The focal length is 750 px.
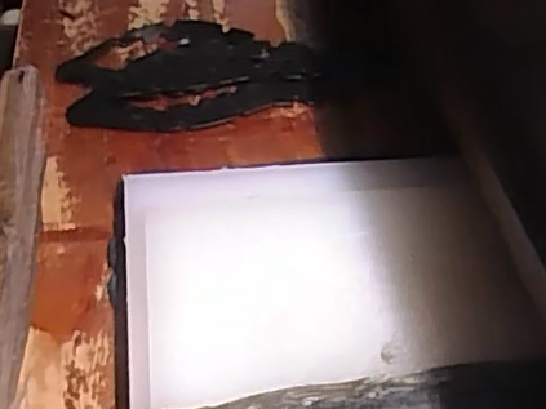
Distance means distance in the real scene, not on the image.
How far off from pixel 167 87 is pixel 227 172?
5.29 inches

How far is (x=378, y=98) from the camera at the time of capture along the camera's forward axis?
671 millimetres

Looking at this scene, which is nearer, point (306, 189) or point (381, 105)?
point (306, 189)

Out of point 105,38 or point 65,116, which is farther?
point 105,38

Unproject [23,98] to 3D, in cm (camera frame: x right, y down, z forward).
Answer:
(-21.6, -9.2, 63.3)

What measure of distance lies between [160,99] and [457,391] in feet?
1.204

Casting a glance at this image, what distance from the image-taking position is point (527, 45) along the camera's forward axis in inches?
23.27

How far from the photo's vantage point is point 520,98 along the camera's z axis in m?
0.640

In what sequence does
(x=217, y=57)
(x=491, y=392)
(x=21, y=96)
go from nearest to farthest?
(x=491, y=392) < (x=21, y=96) < (x=217, y=57)

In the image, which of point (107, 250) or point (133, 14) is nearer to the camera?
point (107, 250)

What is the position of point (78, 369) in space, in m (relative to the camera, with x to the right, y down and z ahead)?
(-0.126, 0.107, 0.477)

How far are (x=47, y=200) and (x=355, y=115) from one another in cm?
28.5

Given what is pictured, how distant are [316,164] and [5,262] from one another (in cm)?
24.3

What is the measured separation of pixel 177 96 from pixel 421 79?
213 millimetres

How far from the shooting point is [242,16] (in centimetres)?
81.3

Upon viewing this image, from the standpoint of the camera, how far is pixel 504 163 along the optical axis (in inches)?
28.11

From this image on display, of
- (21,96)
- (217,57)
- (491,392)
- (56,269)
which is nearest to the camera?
(491,392)

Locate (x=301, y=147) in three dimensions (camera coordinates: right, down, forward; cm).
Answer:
(2.4, -4.8, 64.5)

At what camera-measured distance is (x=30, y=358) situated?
1.579 ft

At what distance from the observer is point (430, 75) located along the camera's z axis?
64.9 centimetres

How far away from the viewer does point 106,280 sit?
529 mm

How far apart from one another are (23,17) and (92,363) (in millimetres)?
457

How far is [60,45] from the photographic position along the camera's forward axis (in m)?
0.726
